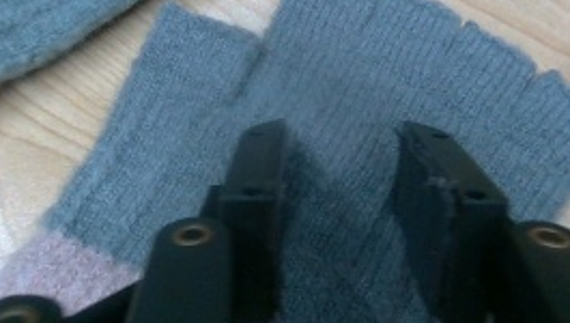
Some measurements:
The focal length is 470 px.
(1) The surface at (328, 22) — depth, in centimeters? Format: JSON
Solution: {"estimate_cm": 11.1}
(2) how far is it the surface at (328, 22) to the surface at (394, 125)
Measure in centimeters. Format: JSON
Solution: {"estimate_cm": 3.1}
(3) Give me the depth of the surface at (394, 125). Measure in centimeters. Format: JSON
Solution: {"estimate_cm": 9.9}
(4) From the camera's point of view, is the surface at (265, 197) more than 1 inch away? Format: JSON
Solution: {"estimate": true}
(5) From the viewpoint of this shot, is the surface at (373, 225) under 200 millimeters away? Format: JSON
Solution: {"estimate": true}
